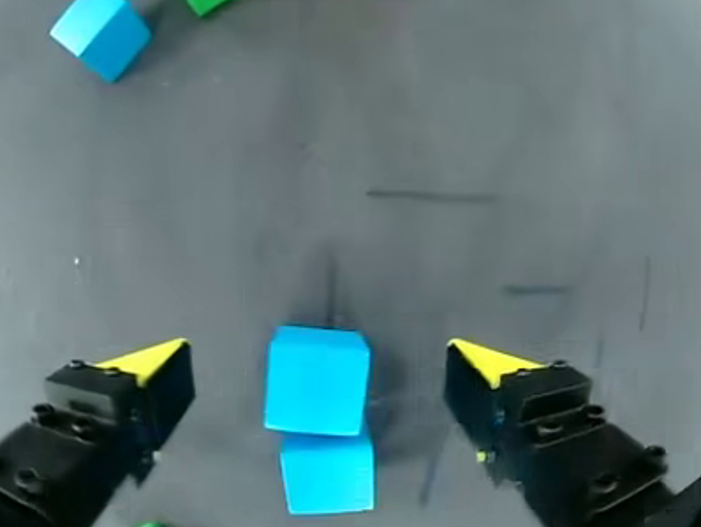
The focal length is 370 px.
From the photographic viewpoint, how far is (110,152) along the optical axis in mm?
128

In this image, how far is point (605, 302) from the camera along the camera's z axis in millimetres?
146

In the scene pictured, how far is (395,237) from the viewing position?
138 mm

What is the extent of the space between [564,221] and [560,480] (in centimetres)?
12.2

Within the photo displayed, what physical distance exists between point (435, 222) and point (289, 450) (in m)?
0.10

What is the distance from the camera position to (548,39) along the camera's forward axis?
0.456ft

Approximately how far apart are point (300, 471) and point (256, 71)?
0.489ft

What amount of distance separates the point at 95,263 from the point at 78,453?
10.4 cm

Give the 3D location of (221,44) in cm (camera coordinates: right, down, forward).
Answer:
(-5.4, -9.0, 13.0)

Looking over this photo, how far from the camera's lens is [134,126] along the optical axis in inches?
5.06

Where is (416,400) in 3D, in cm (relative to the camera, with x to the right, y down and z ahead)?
(2.7, 5.6, 14.1)

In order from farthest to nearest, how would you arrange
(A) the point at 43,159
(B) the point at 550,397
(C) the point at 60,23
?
(A) the point at 43,159, (C) the point at 60,23, (B) the point at 550,397

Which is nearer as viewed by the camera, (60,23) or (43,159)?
(60,23)

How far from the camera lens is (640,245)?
14.7 centimetres

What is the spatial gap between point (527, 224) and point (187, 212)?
136 mm

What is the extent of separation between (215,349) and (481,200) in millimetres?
119

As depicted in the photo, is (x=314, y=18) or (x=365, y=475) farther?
(x=314, y=18)

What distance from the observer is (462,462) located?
0.472 feet

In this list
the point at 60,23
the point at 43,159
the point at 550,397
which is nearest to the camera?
the point at 550,397

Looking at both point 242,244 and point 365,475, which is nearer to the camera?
point 365,475

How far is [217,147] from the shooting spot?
0.432ft

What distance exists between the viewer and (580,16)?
0.459 feet

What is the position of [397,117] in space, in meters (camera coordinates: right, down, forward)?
(0.019, -0.056, 0.136)
